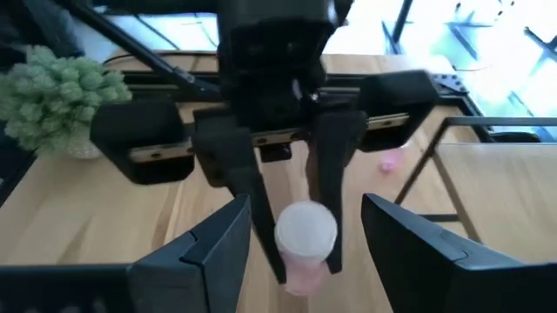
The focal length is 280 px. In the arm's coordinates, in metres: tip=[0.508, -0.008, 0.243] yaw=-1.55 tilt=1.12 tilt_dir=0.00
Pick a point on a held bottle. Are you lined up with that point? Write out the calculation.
Held bottle: at (305, 243)
Going straight down, the gripper lands at: (307, 233)
Error right in the picture: about -0.001 m
Error up in the picture: about -0.005 m
Picture right, in the arm's axes = (cos(yaw), sin(yaw)) = (cos(-1.55), sin(-1.55)) = (0.021, -1.000)
Picture up, in the arm's axes = (-sin(yaw), cos(yaw)) = (1.000, 0.021)
Move = error right * picture right + error up * picture up = -0.001 * (0.021, -1.000) + (-0.005) * (1.000, 0.021) = (-0.005, 0.001) m
Goal = tip + move = (0.508, -0.008) + (-0.005, 0.001) = (0.503, -0.007) m
Distance to move = sqrt((-0.005)^2 + 0.001^2) = 0.005 m
Lined up (within 0.02 m)? 0.005 < 0.02, so yes
